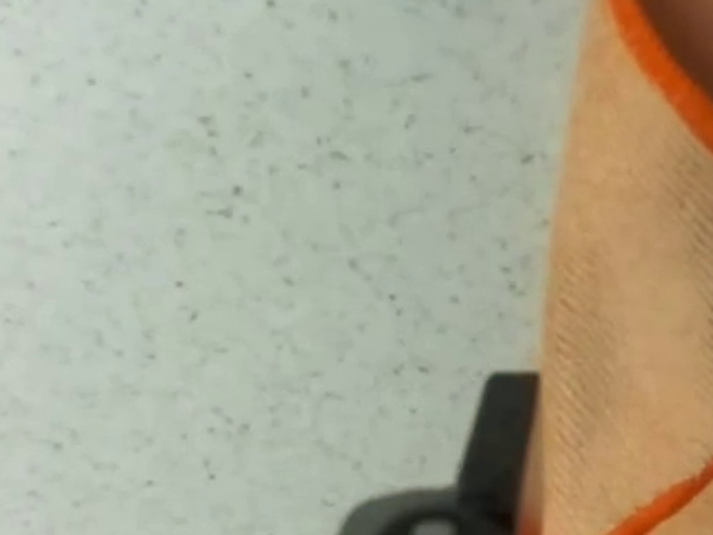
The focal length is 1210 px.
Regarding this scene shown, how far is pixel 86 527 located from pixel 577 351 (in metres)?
0.123

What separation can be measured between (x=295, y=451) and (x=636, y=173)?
0.334 ft

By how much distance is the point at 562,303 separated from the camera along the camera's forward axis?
248mm

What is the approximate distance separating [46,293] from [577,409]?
0.369 ft

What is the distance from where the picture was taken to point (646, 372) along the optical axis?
25.4cm

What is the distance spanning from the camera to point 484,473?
130mm

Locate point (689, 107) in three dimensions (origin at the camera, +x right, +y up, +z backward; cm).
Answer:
(6.1, 3.0, -21.7)

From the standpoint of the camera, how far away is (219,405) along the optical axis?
10.87 inches

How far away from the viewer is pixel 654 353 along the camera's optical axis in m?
0.251

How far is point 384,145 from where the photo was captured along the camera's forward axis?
0.785 ft

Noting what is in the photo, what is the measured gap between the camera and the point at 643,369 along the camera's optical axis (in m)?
0.253

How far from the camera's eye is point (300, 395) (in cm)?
27.2

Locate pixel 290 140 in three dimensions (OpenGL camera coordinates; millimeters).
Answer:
(-12, 25, -242)

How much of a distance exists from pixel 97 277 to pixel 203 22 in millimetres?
61

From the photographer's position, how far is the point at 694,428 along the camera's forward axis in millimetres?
259

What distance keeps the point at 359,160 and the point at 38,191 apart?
63mm

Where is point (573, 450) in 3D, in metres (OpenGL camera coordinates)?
(0.048, -0.041, -0.266)

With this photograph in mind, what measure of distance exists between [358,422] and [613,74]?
99 mm

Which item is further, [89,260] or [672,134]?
[89,260]
